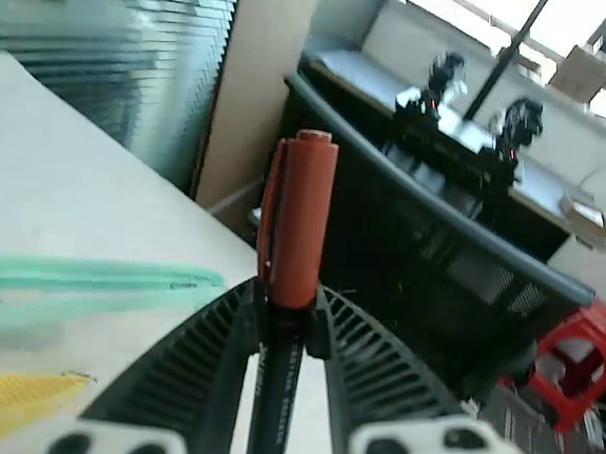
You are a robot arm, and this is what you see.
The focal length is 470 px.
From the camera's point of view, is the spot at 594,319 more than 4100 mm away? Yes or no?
No.

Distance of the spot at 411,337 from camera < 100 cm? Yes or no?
Yes.

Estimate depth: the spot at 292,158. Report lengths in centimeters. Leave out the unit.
11.6

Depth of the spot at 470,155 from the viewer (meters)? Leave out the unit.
1.231

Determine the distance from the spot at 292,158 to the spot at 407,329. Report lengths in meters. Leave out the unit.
0.676

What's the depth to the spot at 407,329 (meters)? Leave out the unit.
0.747

